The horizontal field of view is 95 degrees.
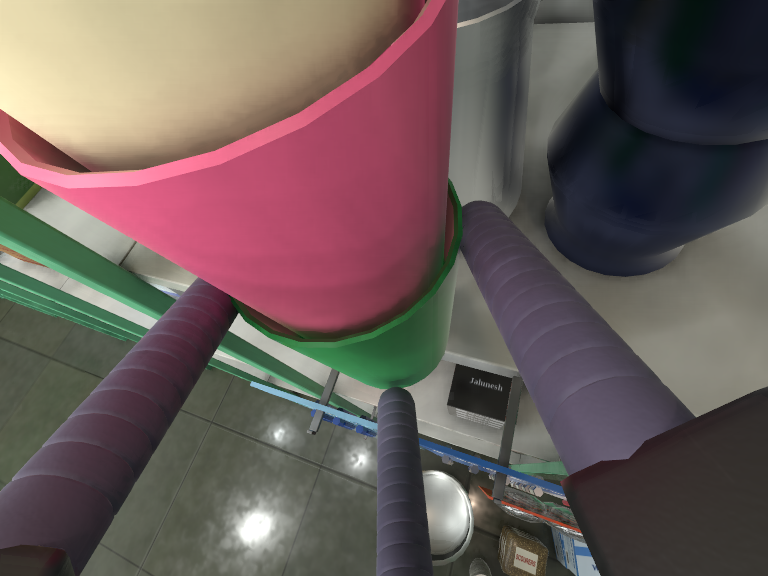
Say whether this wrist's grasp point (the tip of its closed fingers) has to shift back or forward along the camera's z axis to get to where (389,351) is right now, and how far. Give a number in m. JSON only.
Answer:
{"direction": "back", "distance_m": 0.029}

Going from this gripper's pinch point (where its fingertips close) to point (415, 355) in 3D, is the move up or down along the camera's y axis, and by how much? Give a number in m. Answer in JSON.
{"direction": "down", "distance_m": 0.020}

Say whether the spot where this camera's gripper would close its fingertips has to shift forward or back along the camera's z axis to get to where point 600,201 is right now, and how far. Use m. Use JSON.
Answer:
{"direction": "forward", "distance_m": 0.035}

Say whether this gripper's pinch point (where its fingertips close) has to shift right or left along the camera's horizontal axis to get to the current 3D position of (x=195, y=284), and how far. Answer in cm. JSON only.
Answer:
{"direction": "left", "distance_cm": 5.2}

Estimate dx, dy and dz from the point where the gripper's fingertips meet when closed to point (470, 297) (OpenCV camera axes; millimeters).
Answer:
(66, 1, 102)

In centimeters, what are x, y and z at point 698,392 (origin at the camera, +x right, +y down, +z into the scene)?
(17.1, 5.7, 19.2)

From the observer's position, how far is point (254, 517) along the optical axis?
146.9 cm

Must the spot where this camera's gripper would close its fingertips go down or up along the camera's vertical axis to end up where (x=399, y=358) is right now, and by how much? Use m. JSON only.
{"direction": "down", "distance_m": 0.019}

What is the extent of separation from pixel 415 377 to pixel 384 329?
0.09m

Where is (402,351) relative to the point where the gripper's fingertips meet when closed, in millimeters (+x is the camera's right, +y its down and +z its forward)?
(13, 16, -21)

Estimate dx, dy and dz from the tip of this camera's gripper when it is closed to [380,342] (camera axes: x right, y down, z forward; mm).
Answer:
(5, 10, -41)

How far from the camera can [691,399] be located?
191 mm

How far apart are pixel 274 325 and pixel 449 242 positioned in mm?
67

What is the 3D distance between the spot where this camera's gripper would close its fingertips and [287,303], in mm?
65

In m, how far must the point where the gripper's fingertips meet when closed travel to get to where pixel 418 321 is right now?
0.04

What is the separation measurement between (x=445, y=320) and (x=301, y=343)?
60mm

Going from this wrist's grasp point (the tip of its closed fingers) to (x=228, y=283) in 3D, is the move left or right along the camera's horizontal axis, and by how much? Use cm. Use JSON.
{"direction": "left", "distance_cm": 2.4}

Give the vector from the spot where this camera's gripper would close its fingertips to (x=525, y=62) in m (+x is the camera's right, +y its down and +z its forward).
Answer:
(0.072, -0.110, 0.022)

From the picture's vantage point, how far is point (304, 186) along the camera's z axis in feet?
0.15

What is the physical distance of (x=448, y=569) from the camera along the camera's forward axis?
49.94 inches
